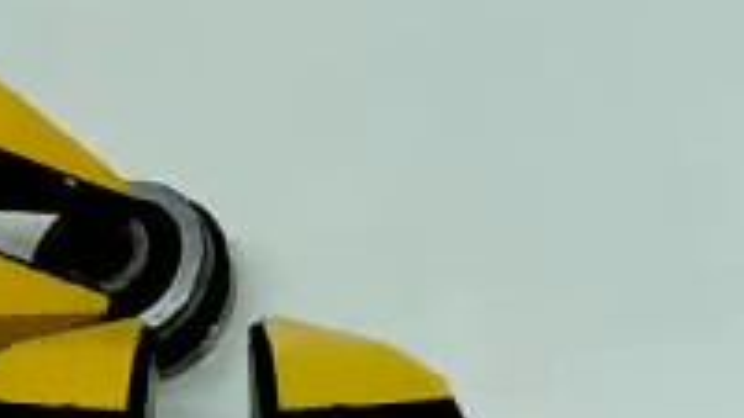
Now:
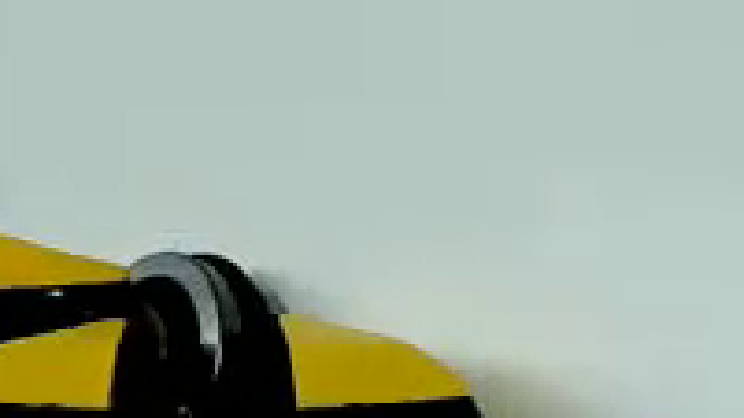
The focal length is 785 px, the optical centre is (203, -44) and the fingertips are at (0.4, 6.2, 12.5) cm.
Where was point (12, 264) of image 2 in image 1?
[42, 141]
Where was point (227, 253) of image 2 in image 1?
[216, 215]
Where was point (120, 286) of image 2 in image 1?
[120, 198]
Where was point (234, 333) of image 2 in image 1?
[209, 278]
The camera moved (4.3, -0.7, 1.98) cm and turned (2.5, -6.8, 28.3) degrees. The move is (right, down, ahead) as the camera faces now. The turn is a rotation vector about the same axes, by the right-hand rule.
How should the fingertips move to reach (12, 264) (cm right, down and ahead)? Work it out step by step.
Match in image 1: (42, 141)
Lens distortion: significant, but it mostly cancels in the depth
Without the rotation = (42, 141) rotated by (-2.5, 6.8, -28.3) degrees = (247, 206)
Disparity in x = 247 - 12 = 235 px
Pixels from centre = 247 - 203 = 44 px
Depth = (focal length × move right - pixels from centre × move ahead) / disparity = (785 × 4.3 - 44 × 1.98) / 235 = (3375.5 - 87.12) / 235 = 3288.38 / 235 = 14.0 cm
Right of the camera ≈ -3.7 cm
Down from the camera ≈ 5.9 cm
From the fingertips = (right, down, depth) - fingertips = (-3.7, 5.9, 14.0) - (0.4, 6.2, 12.5) = (-4.1, -0.3, 1.5) cm
Between the fingers? maybe
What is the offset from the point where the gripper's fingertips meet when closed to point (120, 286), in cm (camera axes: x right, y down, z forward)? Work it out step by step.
Match in image 1: (120, 198)
Lens distortion: significant, but it mostly cancels in the depth
Without the rotation = (120, 198) rotated by (-2.5, 6.8, -28.3) degrees = (344, 224)
Disparity in x = 344 - 120 = 224 px
Pixels from centre = 344 - 203 = 141 px
Depth = (focal length × move right - pixels from centre × move ahead) / disparity = (785 × 4.3 - 141 × 1.98) / 224 = (3375.5 - 279.18) / 224 = 3096.32 / 224 = 13.8 cm
Right of the camera ≈ -1.6 cm
Down from the camera ≈ 6.2 cm
From the fingertips = (right, down, depth) - fingertips = (-1.6, 6.2, 13.8) - (0.4, 6.2, 12.5) = (-2.0, 0.0, 1.3) cm
Between the fingers? maybe
